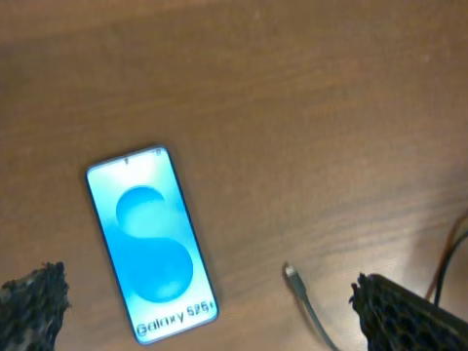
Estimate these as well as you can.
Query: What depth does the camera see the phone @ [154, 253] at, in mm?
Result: 276 mm
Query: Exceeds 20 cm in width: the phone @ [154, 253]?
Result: No
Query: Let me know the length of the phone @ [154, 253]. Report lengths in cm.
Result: 16.1 cm
